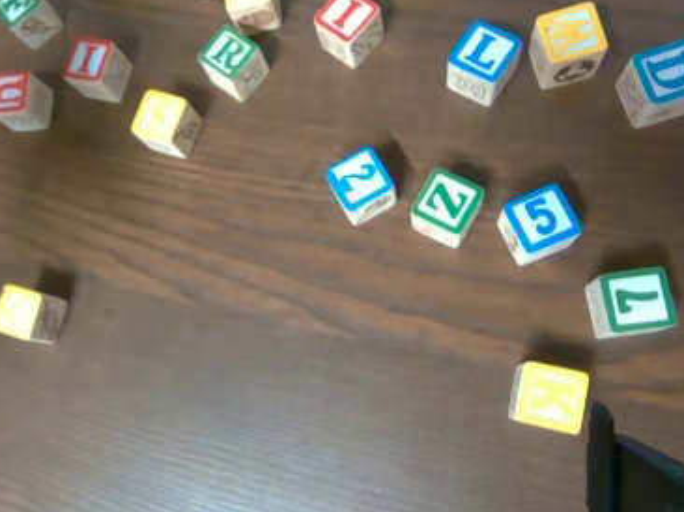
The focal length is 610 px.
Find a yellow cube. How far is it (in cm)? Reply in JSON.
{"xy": [550, 395], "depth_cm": 29.8}
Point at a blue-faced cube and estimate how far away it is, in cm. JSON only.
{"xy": [541, 228], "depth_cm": 31.2}
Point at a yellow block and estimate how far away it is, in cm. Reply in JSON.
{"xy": [570, 30], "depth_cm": 32.7}
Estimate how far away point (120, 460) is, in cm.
38.1
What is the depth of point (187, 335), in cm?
38.5
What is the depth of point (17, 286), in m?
0.424
